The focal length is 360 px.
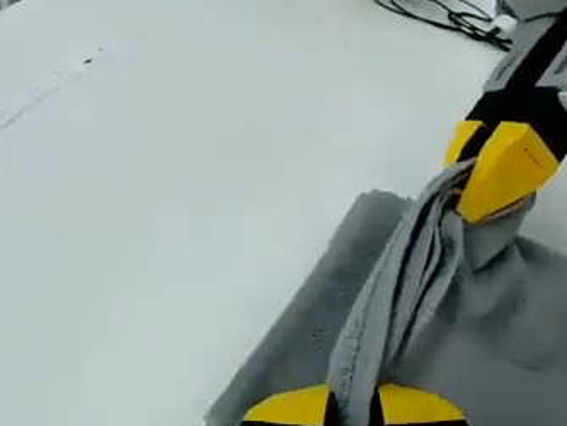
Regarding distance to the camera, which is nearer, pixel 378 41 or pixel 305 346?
pixel 305 346

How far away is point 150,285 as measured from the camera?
0.20 m

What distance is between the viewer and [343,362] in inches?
4.33

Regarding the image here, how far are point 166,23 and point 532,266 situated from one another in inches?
19.42

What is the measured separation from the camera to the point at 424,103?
33.5 centimetres

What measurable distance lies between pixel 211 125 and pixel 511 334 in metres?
0.26

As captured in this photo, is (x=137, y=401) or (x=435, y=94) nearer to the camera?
(x=137, y=401)

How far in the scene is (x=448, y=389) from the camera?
0.13 meters

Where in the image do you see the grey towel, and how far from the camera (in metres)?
(499, 336), 0.146 metres

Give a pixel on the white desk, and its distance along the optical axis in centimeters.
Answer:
(57, 234), 21.3 centimeters

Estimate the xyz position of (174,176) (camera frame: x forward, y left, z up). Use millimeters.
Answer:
(249, 78, 26)

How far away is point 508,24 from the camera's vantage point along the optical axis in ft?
1.65

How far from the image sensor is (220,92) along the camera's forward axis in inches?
12.52

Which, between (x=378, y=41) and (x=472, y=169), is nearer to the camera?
(x=472, y=169)

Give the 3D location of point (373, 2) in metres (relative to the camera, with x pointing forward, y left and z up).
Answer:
(0.542, -0.138, 0.370)

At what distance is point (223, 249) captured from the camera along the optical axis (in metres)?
0.21

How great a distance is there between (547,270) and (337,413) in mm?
154

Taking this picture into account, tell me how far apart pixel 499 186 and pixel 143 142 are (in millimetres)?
250

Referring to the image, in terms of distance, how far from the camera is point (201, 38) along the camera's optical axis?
39.4 centimetres
